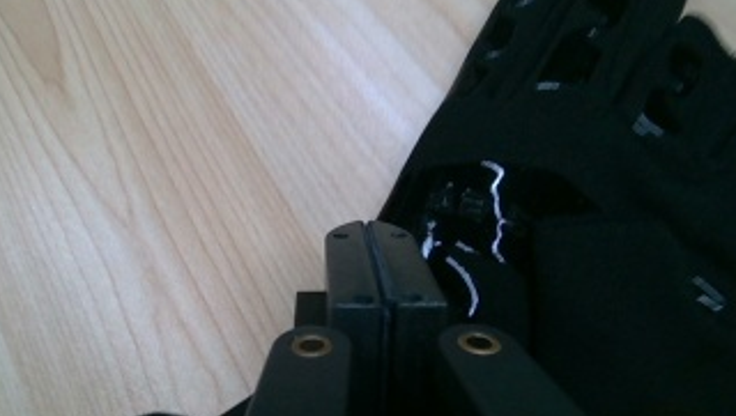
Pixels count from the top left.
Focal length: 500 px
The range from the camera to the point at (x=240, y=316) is 11.8 cm.
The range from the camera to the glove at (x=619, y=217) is 11.1 cm.
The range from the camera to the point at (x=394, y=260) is 8.8 cm.
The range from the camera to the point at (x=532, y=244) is 10.6 cm.
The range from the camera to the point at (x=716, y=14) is 16.0 cm.
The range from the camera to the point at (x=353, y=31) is 15.1 cm.
